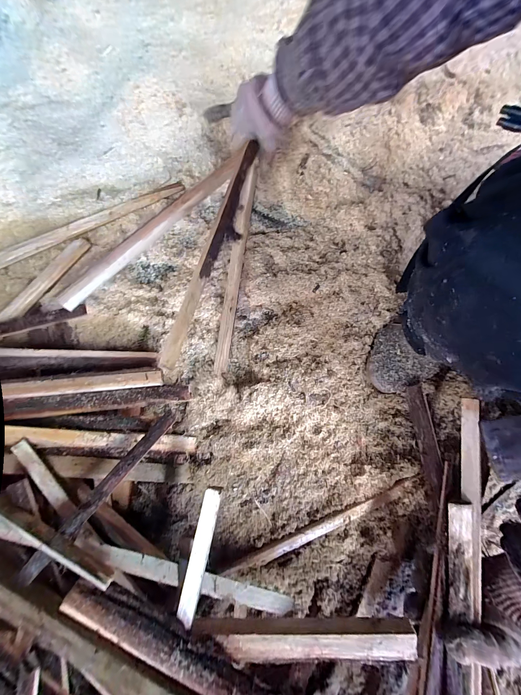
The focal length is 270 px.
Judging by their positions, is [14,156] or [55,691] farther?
[14,156]

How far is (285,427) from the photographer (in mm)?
387

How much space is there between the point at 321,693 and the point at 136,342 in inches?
20.72

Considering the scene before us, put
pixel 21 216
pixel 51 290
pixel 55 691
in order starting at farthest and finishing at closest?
1. pixel 21 216
2. pixel 51 290
3. pixel 55 691

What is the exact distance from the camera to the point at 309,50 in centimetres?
28.4

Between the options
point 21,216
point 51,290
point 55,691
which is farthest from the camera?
point 21,216

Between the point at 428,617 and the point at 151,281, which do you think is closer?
the point at 428,617

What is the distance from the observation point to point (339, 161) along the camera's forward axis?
0.45m

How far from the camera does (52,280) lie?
392 mm

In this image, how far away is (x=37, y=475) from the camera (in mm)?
314

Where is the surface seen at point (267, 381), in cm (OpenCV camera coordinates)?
(1.0, 5.0, 39.3)

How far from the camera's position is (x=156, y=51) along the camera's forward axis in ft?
1.48

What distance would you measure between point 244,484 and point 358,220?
44.3 centimetres

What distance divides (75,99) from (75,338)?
17.76 inches

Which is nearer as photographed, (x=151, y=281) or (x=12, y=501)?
(x=12, y=501)

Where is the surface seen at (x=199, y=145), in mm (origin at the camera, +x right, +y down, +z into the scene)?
(-105, -348, 459)

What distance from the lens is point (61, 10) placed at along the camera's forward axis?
501 millimetres

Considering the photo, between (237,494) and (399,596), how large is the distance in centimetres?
25.1

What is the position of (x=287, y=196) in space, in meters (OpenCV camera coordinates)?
(0.046, -0.258, 0.454)

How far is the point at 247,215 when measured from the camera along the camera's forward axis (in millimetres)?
426

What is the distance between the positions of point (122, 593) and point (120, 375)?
23.2 cm

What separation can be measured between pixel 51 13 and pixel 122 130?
0.32 meters

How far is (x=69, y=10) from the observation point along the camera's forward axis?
0.50m
